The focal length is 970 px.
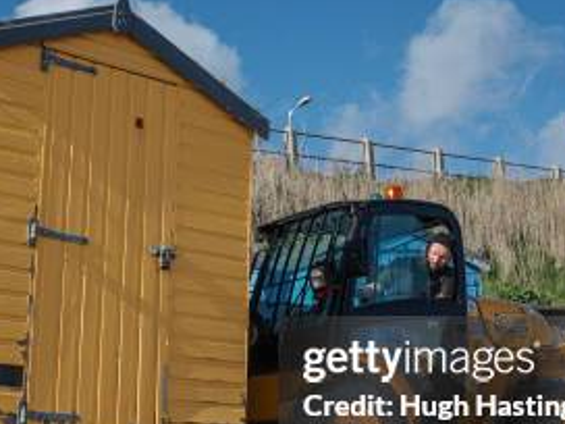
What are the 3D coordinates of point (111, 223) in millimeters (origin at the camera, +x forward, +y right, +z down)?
(5889, -1049, 69)

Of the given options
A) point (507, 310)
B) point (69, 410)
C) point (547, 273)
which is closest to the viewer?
point (69, 410)

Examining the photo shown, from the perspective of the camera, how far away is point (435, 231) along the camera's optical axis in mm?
7512

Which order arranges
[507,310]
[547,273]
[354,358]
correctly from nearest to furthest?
[354,358], [507,310], [547,273]

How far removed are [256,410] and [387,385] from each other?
92 centimetres

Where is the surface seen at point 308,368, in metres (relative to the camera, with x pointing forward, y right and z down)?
(6.74, 0.17, 1.08)

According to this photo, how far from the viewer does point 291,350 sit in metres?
6.85

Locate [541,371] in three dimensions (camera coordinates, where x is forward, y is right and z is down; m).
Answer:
(8.22, 2.09, 1.30)

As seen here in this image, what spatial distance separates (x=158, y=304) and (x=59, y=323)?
70 centimetres

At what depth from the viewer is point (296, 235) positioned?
765 centimetres

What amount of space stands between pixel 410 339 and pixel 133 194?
7.56 ft

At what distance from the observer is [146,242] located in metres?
6.01

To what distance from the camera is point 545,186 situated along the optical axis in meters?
24.6

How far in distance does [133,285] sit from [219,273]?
67 centimetres

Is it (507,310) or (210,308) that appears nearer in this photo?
(210,308)

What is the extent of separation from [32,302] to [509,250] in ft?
58.1

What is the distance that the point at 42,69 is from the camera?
5.78 metres

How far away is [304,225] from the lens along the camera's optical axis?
761cm

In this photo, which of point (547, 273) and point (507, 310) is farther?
point (547, 273)

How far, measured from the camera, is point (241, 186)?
21.8ft

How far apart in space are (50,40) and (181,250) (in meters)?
1.54

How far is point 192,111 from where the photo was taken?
6470mm

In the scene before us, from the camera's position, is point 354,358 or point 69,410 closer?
point 69,410
